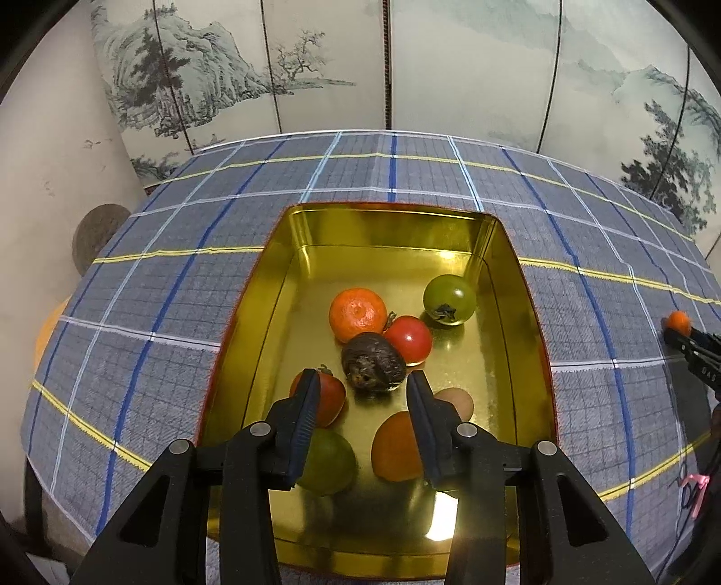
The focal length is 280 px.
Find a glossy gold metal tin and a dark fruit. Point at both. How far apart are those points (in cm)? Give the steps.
Glossy gold metal tin: pixel (518, 288), depth ≈ 16.2 cm
Dark fruit: pixel (373, 366), depth ≈ 14.4 cm
Offset across the image ≈ 10.7 cm
Depth offset = 16.2 - 14.4 = 1.8 cm
Total distance = √(offset across the image² + depth offset²) = √(10.7² + 1.8²) = 10.9 cm
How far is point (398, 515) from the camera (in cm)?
12.3
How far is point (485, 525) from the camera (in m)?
0.040
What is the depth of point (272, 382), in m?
0.175
